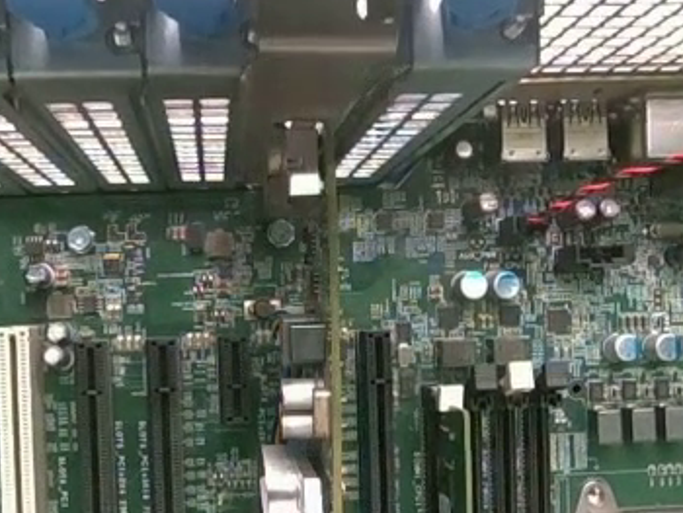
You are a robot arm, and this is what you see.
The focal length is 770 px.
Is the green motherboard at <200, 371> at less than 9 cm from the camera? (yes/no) No.
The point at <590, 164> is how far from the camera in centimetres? 23.8 cm.
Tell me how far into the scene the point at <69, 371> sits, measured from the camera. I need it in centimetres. 21.3 cm.
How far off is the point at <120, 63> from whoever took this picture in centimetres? 11.8 cm.
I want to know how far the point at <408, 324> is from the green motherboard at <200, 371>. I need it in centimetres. 6.3 cm.
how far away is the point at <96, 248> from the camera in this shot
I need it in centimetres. 21.9 cm.
